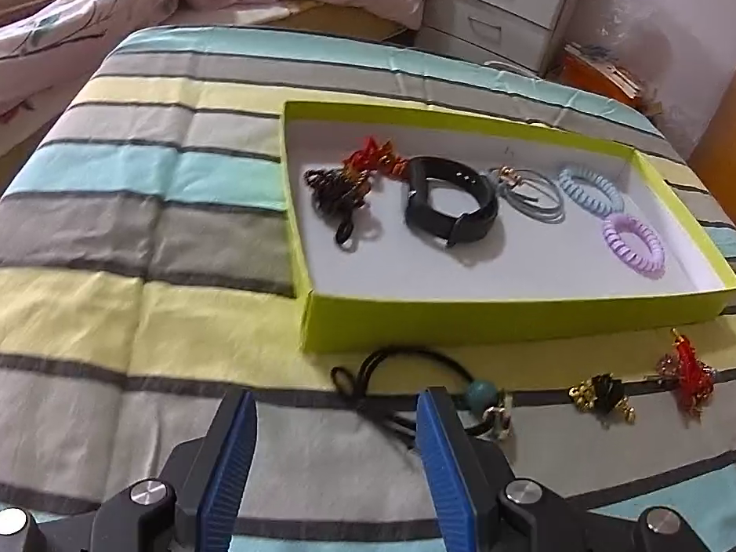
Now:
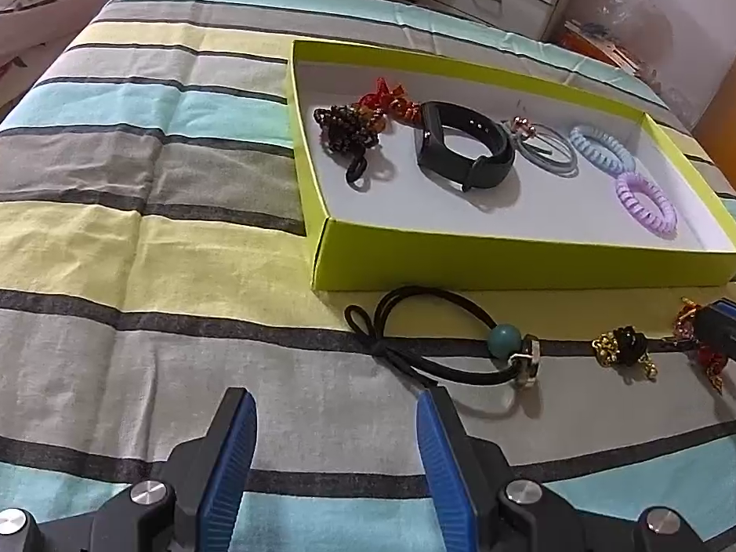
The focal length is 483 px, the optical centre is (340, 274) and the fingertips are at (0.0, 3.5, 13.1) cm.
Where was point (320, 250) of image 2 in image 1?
[307, 317]
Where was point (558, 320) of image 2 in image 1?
[538, 369]
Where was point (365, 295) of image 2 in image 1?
[350, 356]
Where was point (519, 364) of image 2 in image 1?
[493, 417]
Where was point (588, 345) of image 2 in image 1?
[565, 393]
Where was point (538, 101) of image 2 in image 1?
[527, 146]
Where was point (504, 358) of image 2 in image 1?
[480, 412]
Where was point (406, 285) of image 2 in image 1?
[389, 345]
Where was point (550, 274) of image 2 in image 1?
[528, 329]
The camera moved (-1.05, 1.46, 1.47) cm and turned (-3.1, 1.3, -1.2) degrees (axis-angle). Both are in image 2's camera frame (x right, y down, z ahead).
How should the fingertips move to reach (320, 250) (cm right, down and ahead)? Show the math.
Match in image 1: (307, 317)
Lens distortion: small
Without the rotation = (307, 317) rotated by (3.1, -1.3, 1.2) degrees = (295, 290)
Shift in y = 290 - 250 = 40 px
Pixels from centre = 290 - 274 = 16 px
Depth = (focal length * move down - pixels from centre * move ahead) / shift = (483 * 1.46 - 16 * 1.47) / 40 = (705.18 - 23.52) / 40 = 681.66 / 40 = 17.0 cm
Right of the camera = (x - centre x) * depth / focal length = (320 - 340) * 17.0 / 483 = -0.7 cm
Down from the camera = (y - centre y) * depth / focal length = (250 - 274) * 17.0 / 483 = -0.8 cm
From the fingertips = (right, down, depth) - fingertips = (-0.7, -0.8, 17.0) - (0.0, 3.5, 13.1) = (-0.7, -4.3, 3.9) cm
Would the fingertips close on that exact spot? no
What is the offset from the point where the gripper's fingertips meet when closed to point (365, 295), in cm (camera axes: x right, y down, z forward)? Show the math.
Match in image 1: (350, 356)
Lens distortion: small
Without the rotation = (350, 356) rotated by (3.1, -1.3, 1.2) degrees = (338, 329)
Shift in y = 329 - 295 = 34 px
Pixels from centre = 329 - 274 = 55 px
Depth = (focal length * move down - pixels from centre * move ahead) / shift = (483 * 1.46 - 55 * 1.47) / 34 = (705.18 - 80.85) / 34 = 624.33 / 34 = 18.4 cm
Right of the camera = (x - centre x) * depth / focal length = (365 - 340) * 18.4 / 483 = 1.0 cm
Down from the camera = (y - centre y) * depth / focal length = (295 - 274) * 18.4 / 483 = 0.8 cm
From the fingertips = (right, down, depth) - fingertips = (1.0, 0.8, 18.4) - (0.0, 3.5, 13.1) = (1.0, -2.7, 5.3) cm
Would the fingertips close on that exact spot? no
